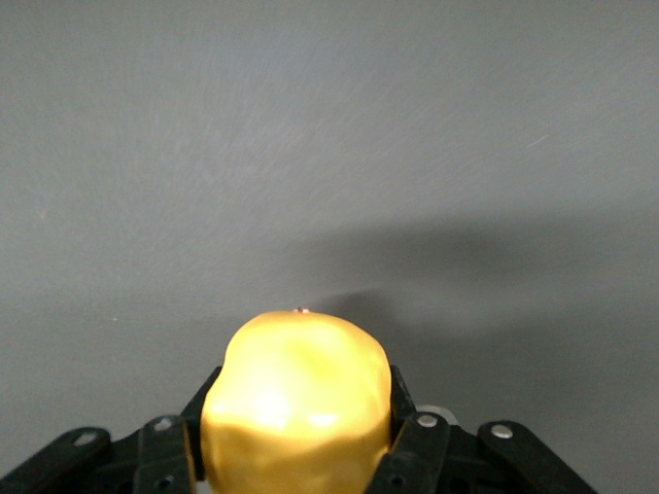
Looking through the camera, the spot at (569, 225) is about 176 mm away.
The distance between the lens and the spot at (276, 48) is 175 mm.
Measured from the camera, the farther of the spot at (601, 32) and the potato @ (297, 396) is the spot at (601, 32).
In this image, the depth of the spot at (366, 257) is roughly 184 mm.
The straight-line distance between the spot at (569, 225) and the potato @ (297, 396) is 142 mm.
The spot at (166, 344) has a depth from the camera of 196 mm.
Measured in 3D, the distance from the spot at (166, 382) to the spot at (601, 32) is 253 mm.
